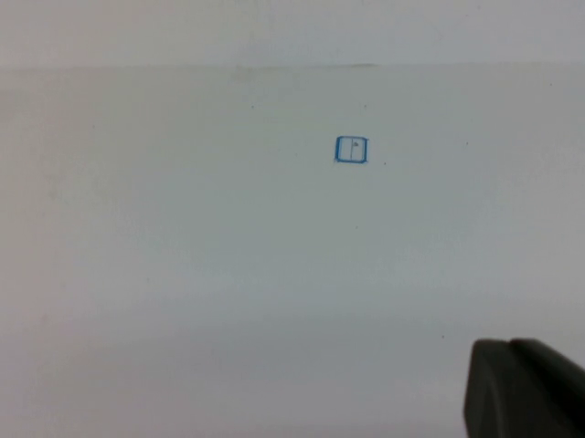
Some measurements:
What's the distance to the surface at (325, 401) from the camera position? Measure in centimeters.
approximately 27.9 cm

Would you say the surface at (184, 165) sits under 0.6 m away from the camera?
yes

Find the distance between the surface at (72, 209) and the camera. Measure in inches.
approximately 14.6 in

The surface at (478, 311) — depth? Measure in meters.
approximately 0.325 m

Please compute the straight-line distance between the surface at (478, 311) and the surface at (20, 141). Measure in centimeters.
approximately 34.8 cm

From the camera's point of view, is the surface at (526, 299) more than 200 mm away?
yes

